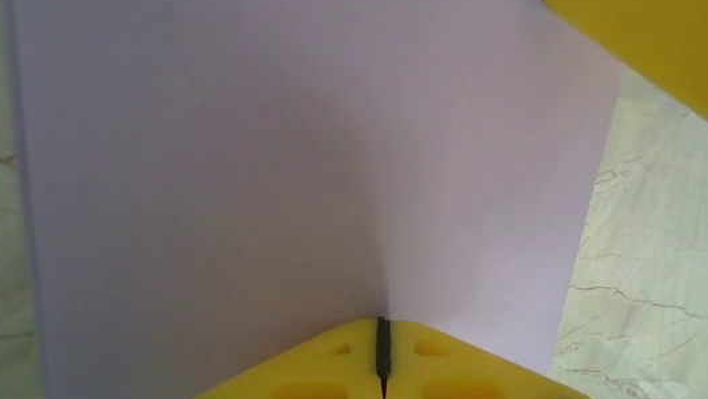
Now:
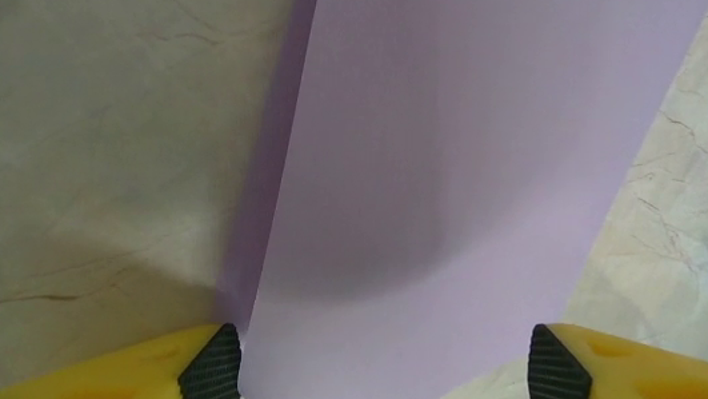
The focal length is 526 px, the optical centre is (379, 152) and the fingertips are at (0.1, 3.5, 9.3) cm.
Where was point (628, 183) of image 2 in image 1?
[550, 358]
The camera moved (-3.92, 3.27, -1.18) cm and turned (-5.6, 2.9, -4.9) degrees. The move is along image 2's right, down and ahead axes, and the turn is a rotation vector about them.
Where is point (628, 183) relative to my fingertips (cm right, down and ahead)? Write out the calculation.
In image 1: (550, 358)
Lens distortion: small
Corrected for the turn = (550, 358) rotated by (5.6, -2.9, 4.9) degrees = (501, 310)
Parallax in x = 501 - 628 = -127 px
Pixels from centre = 501 - 379 = 122 px
Depth = (focal length × move right - pixels from centre × move ahead) / parallax = (526 × (-3.92) - 122 × (-1.18)) / (-127) = (-2061.92 - (-143.96)) / (-127) = -1917.96 / (-127) = 15.1 cm
Right of the camera = (x - centre x) × depth / focal length = (628 - 379) × 15.1 / 526 = 7.1 cm
Down from the camera = (y - centre y) × depth / focal length = (183 - 152) × 15.1 / 526 = 0.9 cm
From the fingertips = (right, down, depth) - fingertips = (7.1, 0.9, 15.1) - (0.1, 3.5, 9.3) = (7.0, -2.6, 5.8) cm
Is that point where the fingertips would close? no
